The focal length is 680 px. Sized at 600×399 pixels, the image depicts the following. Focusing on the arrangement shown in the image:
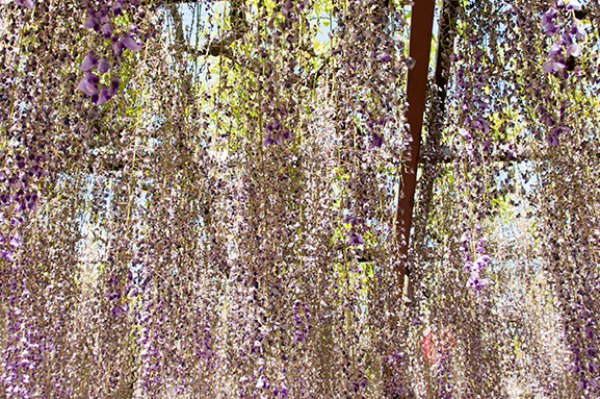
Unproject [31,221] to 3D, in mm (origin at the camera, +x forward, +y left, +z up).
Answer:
(3604, 1449, -117)

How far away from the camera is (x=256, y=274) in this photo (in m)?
2.68

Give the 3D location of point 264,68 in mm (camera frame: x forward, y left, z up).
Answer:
(2411, 127, 468)

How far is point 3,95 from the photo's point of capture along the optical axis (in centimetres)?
227

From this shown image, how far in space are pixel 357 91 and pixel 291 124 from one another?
31cm

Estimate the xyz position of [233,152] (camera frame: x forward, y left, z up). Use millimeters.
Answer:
(3781, 374, 263)

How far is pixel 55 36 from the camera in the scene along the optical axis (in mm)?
1881

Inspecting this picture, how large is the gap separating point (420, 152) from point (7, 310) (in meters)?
2.49

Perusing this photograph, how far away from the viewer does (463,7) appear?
2834mm

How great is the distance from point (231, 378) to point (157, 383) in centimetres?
120

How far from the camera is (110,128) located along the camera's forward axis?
340cm

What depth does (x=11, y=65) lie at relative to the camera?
2.06 meters

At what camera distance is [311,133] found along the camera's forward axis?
3567 mm

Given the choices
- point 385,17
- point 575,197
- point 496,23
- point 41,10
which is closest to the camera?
point 41,10

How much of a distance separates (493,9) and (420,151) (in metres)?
1.10

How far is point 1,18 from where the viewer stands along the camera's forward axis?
7.06 ft

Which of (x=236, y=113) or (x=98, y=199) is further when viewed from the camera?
(x=98, y=199)

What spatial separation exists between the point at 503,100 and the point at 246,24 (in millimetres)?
1160

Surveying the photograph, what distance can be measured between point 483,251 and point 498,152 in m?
0.46

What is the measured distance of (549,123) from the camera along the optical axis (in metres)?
2.66

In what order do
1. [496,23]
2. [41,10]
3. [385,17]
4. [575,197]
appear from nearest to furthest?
[41,10] → [385,17] → [496,23] → [575,197]

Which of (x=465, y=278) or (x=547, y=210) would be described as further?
(x=465, y=278)

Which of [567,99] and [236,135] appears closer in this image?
[567,99]
